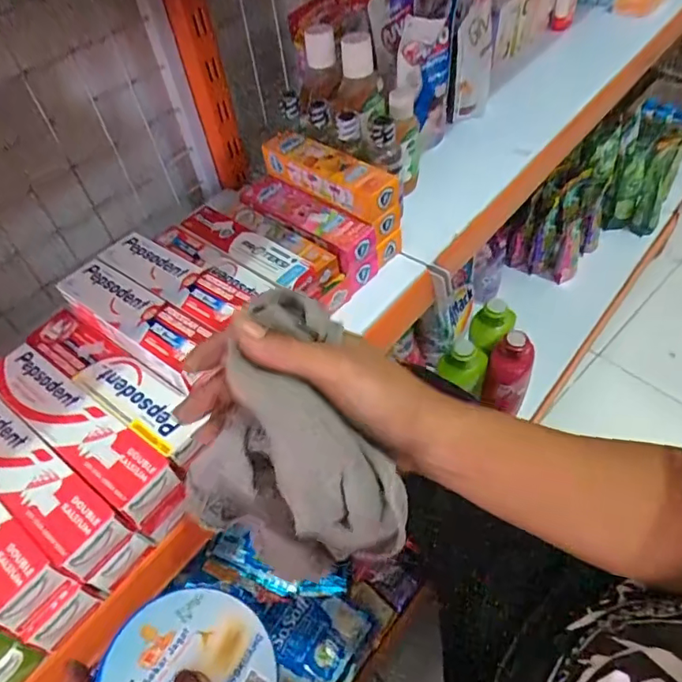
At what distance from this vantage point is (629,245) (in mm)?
1238

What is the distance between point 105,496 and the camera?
369 millimetres

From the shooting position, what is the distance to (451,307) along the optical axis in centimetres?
94.9

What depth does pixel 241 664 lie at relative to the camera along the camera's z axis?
9.61 inches

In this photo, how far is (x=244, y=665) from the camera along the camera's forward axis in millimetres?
245

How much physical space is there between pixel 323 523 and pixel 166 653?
90 mm

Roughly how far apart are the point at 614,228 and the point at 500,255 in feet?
1.318

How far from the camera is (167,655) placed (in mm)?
236

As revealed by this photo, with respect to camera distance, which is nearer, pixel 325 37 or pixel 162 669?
pixel 162 669

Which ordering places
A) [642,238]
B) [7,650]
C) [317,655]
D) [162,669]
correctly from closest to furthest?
[162,669]
[7,650]
[317,655]
[642,238]

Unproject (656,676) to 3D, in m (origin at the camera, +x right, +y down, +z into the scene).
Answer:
(0.157, 0.167, 0.264)

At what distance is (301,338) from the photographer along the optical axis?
0.870 feet

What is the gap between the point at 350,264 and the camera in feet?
1.757

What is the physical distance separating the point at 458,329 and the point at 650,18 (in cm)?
78.7

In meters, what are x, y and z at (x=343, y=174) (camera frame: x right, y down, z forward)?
(0.003, -0.168, 0.532)

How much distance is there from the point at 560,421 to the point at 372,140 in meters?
0.960

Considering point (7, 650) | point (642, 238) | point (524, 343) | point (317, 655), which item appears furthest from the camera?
point (642, 238)

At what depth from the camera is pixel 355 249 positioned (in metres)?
0.530

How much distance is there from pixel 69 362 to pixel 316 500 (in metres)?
0.308

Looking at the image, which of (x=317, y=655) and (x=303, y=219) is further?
(x=317, y=655)

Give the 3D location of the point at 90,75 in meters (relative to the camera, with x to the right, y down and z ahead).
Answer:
(-0.253, -0.268, 0.534)

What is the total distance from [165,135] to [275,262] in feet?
1.220

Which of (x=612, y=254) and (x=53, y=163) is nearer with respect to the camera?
(x=53, y=163)
